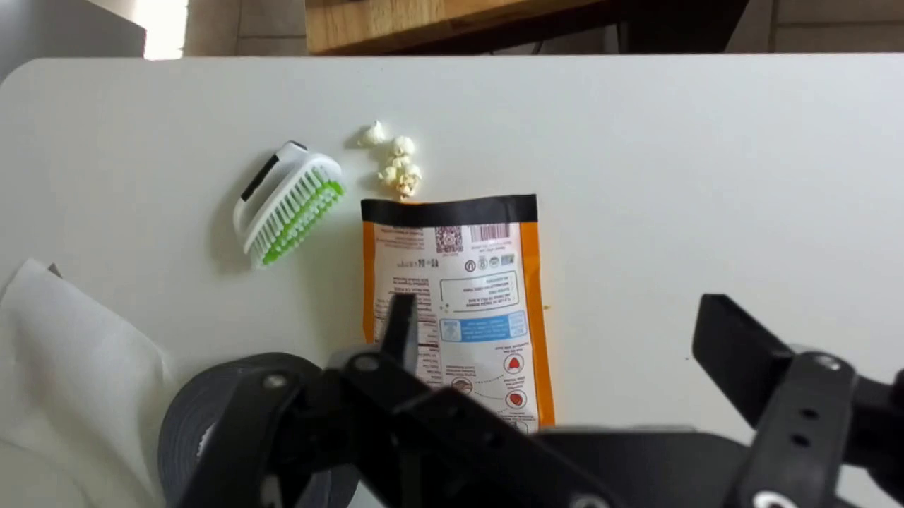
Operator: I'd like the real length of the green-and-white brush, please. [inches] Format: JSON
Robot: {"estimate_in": 4.0}
